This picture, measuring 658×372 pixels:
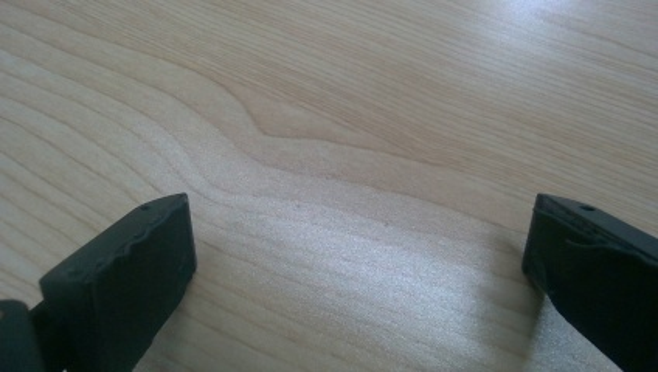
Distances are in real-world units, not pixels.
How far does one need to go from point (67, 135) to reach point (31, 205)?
0.087 feet

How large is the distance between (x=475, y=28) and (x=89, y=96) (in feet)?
0.508

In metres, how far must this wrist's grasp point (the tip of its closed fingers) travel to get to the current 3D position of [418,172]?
0.023

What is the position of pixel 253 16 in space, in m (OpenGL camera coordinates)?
(-0.032, 0.073, -0.144)

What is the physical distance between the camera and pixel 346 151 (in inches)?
4.48

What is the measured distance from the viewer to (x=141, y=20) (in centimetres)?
14.3

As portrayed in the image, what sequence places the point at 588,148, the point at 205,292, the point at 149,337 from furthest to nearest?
1. the point at 588,148
2. the point at 205,292
3. the point at 149,337

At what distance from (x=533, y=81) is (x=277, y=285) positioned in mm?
119

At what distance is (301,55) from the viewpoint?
5.26 inches

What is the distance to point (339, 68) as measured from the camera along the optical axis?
5.12 inches

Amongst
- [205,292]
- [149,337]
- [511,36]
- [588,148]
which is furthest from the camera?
[511,36]

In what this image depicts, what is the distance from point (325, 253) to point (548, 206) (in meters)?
0.058

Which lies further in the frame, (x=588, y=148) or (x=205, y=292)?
(x=588, y=148)

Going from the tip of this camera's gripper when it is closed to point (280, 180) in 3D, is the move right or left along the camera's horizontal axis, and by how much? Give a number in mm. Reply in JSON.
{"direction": "left", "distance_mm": 24}

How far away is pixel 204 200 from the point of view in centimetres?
10.5

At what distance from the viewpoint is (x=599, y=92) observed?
12.5cm

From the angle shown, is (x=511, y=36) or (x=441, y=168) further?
(x=511, y=36)

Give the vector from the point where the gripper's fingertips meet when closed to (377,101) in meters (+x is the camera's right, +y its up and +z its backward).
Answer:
(0.009, 0.037, -0.011)

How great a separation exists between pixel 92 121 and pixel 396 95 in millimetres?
110

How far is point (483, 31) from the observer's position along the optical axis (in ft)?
0.458

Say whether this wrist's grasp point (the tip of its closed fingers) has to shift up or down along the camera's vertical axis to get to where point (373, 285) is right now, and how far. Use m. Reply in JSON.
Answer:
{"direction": "down", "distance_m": 0.022}

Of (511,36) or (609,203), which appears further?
(511,36)

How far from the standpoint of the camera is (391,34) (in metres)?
0.139

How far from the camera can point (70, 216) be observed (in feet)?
0.337

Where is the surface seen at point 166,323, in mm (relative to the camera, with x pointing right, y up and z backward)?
(-43, -37, -90)

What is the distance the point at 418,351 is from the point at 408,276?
0.76 inches

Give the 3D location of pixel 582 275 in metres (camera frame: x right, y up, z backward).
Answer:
(0.052, -0.018, -0.068)
